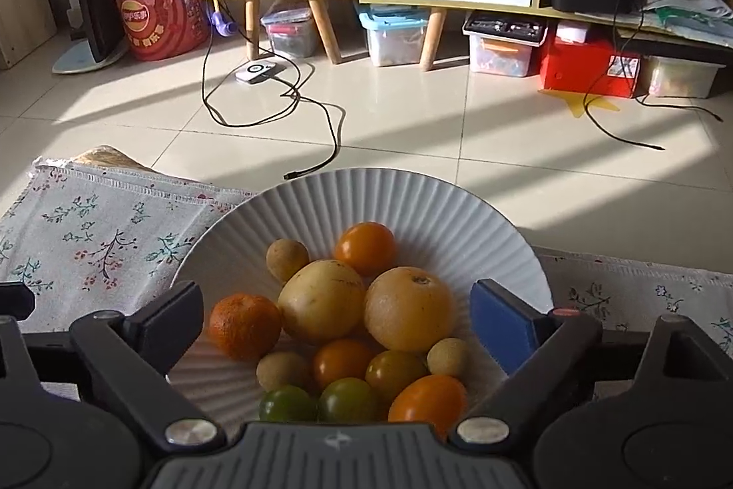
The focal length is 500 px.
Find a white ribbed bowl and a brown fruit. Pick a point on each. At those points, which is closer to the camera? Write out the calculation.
White ribbed bowl: at (453, 235), depth ≈ 29.4 cm
Brown fruit: at (408, 304), depth ≈ 23.8 cm
Depths: 23.8 < 29.4
Closer: brown fruit
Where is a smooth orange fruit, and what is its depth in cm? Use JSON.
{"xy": [345, 358], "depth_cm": 23.3}
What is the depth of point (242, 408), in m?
0.223
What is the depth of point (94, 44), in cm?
125.5
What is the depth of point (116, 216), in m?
0.366
